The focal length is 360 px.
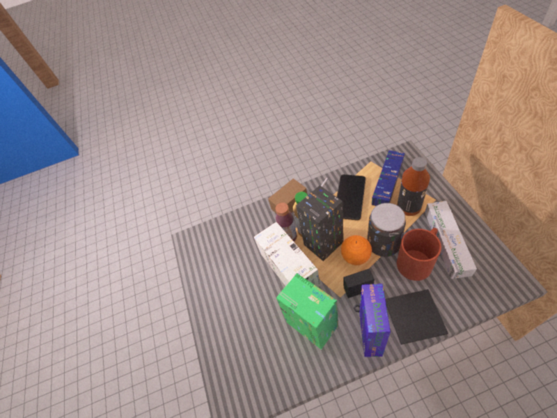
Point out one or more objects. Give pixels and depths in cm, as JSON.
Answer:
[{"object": "box", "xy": [321, 222], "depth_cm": 75.2}, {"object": "tile", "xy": [416, 317], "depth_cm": 77.3}, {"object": "mug", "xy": [420, 250], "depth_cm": 85.5}]

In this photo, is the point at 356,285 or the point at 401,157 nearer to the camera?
the point at 356,285

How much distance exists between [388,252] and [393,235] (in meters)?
0.08

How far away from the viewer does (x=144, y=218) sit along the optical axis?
187.8cm

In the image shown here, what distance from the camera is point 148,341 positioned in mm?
1490

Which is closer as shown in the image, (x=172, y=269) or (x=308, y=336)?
(x=308, y=336)

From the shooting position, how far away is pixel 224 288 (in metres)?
0.89

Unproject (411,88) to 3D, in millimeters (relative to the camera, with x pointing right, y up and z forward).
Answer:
(792, 721, 2134)

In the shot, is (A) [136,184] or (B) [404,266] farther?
(A) [136,184]

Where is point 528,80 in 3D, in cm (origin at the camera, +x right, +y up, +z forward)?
(57.9, 29.8, 82.9)

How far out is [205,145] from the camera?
2126 mm

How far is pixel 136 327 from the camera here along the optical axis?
1.54 metres

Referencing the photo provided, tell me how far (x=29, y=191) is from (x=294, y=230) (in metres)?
1.97

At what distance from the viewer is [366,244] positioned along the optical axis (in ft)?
2.72

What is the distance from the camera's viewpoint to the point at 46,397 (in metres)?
1.43

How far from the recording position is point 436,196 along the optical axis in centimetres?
94.6

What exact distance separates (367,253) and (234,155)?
1.36m

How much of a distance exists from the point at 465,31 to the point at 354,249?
226.3 centimetres
